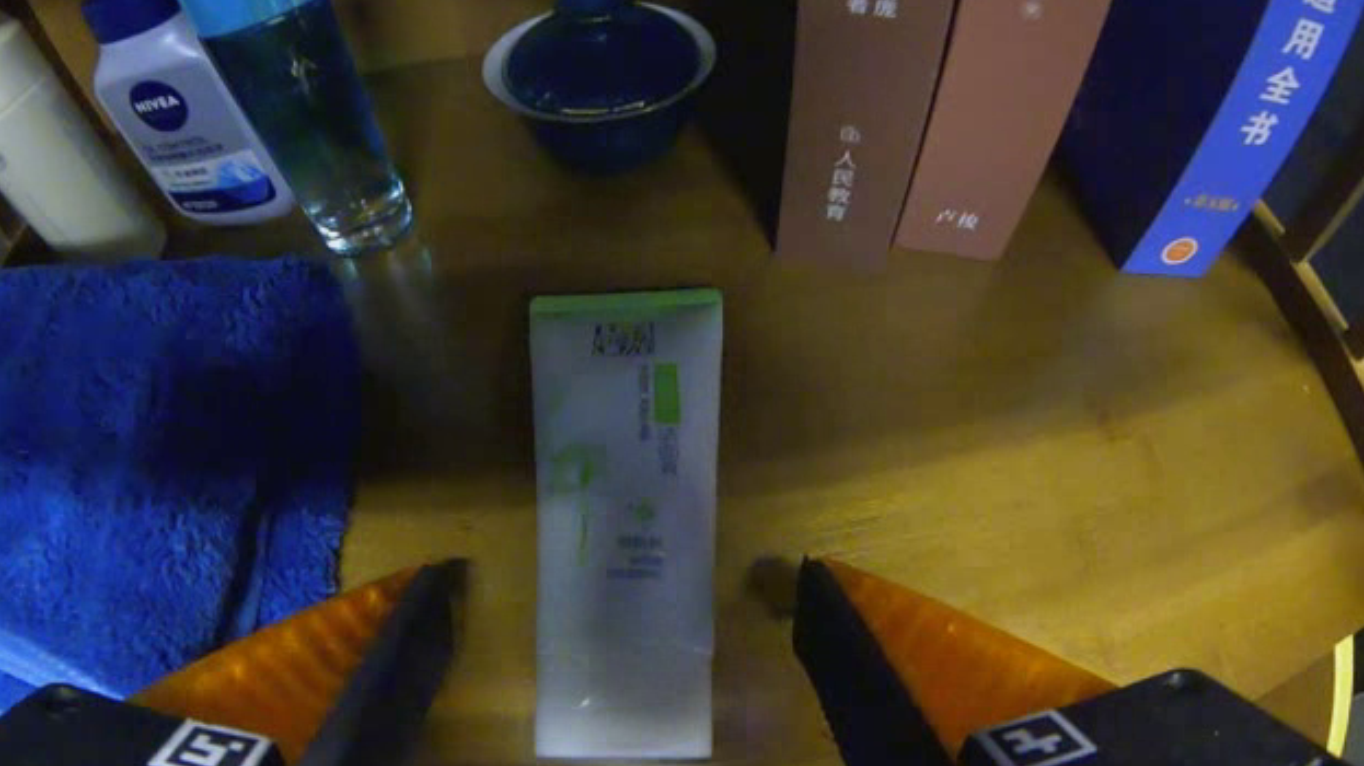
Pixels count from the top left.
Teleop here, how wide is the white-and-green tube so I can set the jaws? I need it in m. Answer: 0.044 m.
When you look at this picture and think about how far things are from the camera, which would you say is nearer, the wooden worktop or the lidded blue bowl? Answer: The wooden worktop.
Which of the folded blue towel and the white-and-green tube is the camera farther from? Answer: The white-and-green tube.
